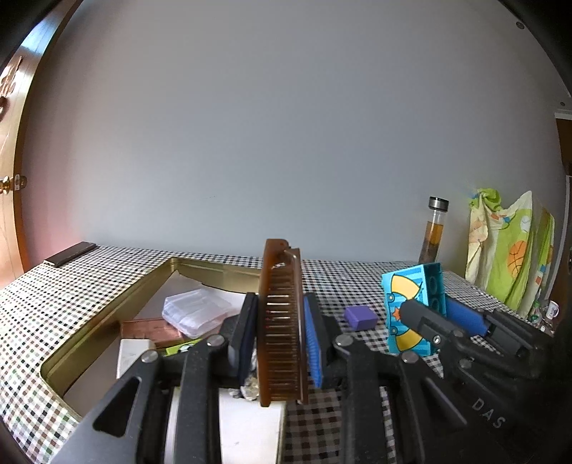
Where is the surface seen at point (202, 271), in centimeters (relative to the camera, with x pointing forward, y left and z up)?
(31.0, 11.6, -4.2)

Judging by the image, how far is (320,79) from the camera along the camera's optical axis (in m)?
0.401

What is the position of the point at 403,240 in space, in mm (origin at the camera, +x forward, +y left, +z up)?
(536, -339, 9)

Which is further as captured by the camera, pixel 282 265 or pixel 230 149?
pixel 230 149

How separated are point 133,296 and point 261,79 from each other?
18.97 inches

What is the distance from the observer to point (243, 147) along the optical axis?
1.418ft

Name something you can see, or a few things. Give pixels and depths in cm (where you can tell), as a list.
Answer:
- gold tin tray (107, 314): 15.9 cm
- brown translucent comb (281, 321): 11.0 cm
- purple block (360, 317): 26.4 cm
- brick (426, 288): 11.8 cm
- clear plastic case (196, 312)
- green bag (507, 246)

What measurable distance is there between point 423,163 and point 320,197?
327 millimetres

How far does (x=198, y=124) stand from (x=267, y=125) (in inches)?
6.00

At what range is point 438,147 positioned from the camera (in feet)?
1.545

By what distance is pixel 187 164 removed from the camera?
427 mm

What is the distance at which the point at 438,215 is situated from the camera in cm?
46.4

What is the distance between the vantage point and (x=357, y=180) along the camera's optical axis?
1.565 ft

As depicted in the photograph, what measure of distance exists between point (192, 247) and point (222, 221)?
95mm

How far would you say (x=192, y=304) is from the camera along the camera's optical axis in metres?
0.215

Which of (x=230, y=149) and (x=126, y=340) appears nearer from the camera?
(x=126, y=340)

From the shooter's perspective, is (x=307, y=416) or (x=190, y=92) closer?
(x=307, y=416)

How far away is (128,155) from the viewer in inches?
15.61
